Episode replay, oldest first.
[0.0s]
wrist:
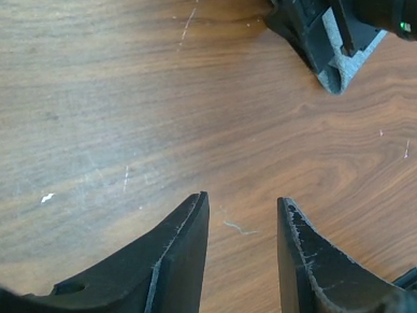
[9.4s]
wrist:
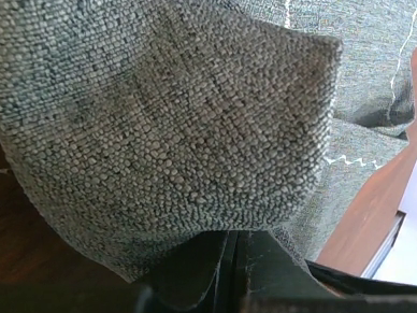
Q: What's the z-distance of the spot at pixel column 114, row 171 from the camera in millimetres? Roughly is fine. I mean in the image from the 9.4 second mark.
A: 95mm
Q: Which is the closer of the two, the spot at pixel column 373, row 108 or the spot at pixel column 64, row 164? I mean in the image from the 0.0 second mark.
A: the spot at pixel column 64, row 164
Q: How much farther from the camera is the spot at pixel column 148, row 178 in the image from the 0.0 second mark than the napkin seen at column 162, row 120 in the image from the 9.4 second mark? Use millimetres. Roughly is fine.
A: 237mm
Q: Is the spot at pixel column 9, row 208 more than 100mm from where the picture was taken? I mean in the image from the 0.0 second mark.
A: yes
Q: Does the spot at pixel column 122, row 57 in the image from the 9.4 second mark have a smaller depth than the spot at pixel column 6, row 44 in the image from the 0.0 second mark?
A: yes
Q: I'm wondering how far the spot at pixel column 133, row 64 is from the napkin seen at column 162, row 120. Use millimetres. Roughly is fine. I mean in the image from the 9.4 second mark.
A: 16mm
